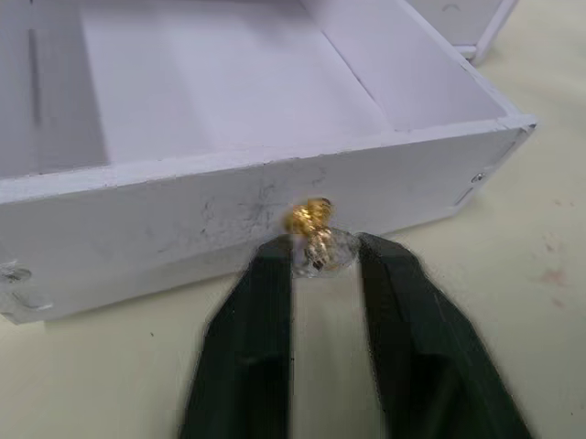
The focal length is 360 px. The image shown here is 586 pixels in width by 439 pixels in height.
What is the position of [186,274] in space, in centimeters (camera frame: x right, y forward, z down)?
(-2.9, 10.2, 1.6)

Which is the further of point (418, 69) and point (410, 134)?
point (418, 69)

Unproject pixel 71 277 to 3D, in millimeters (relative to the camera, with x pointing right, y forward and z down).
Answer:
(-51, 83, 14)

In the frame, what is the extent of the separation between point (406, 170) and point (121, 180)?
7.3 centimetres

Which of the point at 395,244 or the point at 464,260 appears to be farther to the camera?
the point at 464,260

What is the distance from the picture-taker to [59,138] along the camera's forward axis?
0.12m

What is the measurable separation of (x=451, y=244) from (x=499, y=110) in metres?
0.05

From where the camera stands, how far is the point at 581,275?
0.14 m

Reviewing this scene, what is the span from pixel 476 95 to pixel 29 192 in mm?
124

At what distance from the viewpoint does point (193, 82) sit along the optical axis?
0.15m

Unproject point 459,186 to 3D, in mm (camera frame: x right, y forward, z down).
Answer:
(59, 126, -11)

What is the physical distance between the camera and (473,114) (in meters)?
0.12

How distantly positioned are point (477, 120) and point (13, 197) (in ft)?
0.41

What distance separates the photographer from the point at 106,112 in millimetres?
133

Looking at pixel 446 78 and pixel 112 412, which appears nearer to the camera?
pixel 112 412

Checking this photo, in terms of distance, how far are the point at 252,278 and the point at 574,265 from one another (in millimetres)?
144

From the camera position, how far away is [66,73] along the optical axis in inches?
5.45

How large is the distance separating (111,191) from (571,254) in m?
0.18

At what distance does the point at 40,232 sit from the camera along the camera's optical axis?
6.9cm

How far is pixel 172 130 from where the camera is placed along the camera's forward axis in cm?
13.5

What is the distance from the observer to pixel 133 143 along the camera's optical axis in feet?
0.42
